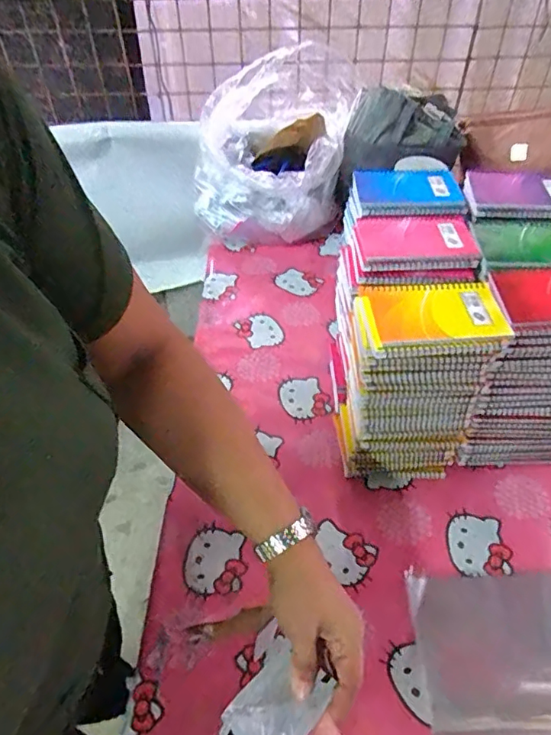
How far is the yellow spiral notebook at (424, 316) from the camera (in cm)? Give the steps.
Edges: (361, 320), (501, 307)
True size ~ 14.5 cm
Size in pixels = sqrt((501 - 361)**2 + (320 - 307)**2) = 141 px
Focal length ~ 530 px
Depth = focal length * true size / size in pixels = 530 * 14.5 / 141 = 54.5 cm
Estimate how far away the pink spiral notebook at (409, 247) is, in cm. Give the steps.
Edges: (354, 244), (476, 239)
True size ~ 14.5 cm
Size in pixels = sqrt((476 - 354)**2 + (244 - 239)**2) = 122 px
Depth = focal length * true size / size in pixels = 530 * 14.5 / 122 = 63.0 cm
